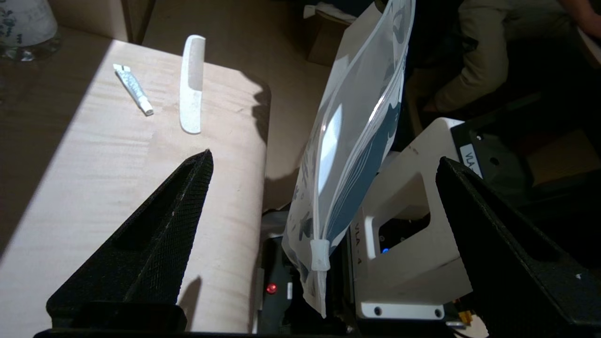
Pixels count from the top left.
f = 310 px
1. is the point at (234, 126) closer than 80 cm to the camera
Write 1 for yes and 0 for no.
1
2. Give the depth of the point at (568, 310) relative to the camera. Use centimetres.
About 6.4 cm.
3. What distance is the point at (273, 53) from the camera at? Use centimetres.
About 154.5 cm.
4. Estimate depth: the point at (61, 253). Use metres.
About 0.255 m.
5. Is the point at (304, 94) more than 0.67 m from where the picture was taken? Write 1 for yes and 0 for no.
1
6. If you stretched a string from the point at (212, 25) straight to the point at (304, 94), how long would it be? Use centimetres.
About 55.5 cm.
